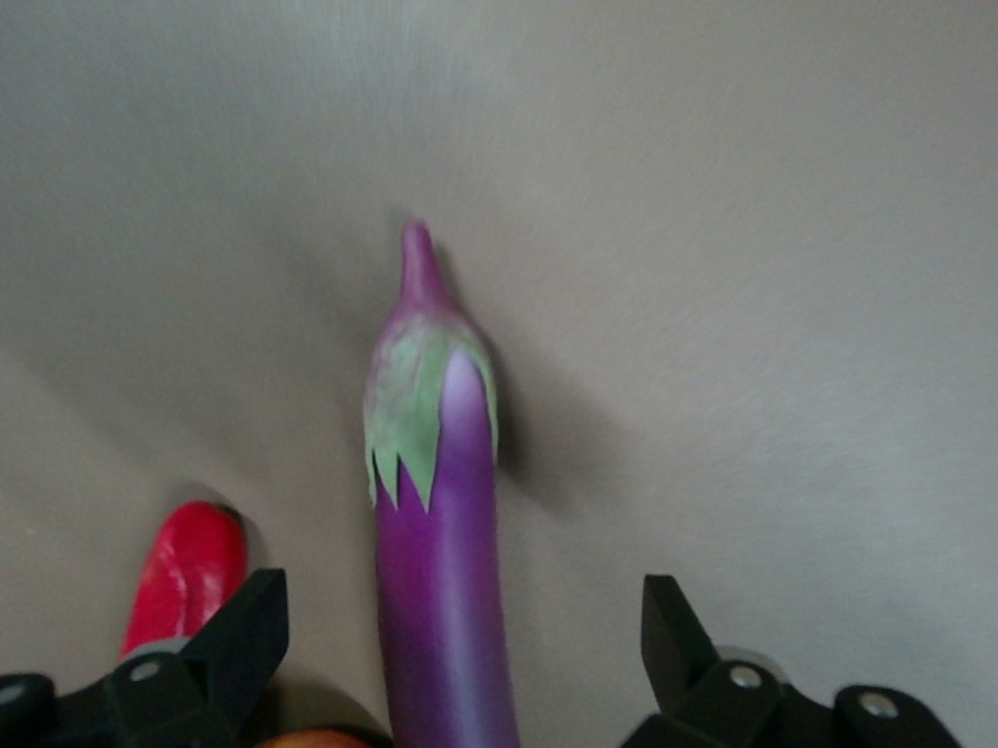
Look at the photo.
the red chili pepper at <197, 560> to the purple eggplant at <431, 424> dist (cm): 9.5
